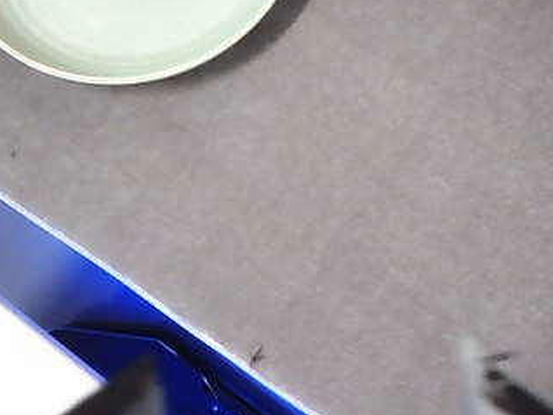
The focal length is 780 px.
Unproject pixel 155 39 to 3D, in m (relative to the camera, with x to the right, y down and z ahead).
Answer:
(-0.067, -0.094, 0.442)

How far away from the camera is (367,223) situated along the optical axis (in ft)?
1.33

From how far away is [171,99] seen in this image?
0.44 m

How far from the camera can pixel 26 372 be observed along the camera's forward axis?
0.41 meters

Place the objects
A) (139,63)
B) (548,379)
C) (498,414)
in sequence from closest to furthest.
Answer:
(498,414), (548,379), (139,63)

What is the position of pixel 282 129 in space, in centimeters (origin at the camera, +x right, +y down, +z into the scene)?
(0.3, -4.2, 42.6)

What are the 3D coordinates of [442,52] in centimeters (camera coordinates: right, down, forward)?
(9.1, -8.5, 42.7)

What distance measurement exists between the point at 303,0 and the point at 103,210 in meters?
0.16

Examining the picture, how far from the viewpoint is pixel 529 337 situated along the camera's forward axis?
38.2 centimetres

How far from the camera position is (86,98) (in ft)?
1.45

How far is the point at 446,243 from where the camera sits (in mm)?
399

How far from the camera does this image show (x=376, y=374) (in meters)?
0.39

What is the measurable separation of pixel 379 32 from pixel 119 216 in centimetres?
17.4

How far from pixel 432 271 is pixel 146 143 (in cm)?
16.8

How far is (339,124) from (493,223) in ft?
0.32

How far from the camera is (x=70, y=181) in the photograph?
1.409 ft

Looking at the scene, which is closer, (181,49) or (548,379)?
(548,379)

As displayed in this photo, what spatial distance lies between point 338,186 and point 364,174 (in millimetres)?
15

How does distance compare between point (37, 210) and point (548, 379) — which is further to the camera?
point (37, 210)

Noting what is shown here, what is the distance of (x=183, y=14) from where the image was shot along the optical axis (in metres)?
0.44

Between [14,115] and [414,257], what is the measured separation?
0.23 m

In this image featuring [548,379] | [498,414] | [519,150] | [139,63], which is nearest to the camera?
[498,414]

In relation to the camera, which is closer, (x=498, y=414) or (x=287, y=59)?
(x=498, y=414)
